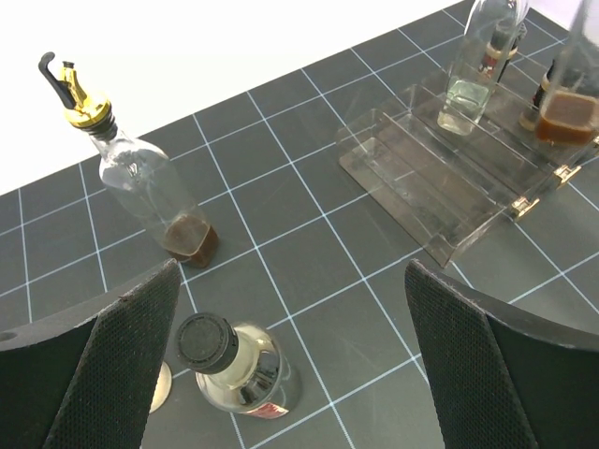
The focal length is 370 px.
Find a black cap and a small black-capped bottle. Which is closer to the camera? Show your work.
Black cap: pixel (207, 339), depth ≈ 19.6 cm
Small black-capped bottle: pixel (244, 373), depth ≈ 23.5 cm
Comparison: 19.6 < 23.5
Closer to the camera: black cap
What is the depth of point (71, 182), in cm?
59.6
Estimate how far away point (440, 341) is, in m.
0.12
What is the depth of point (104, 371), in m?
0.09
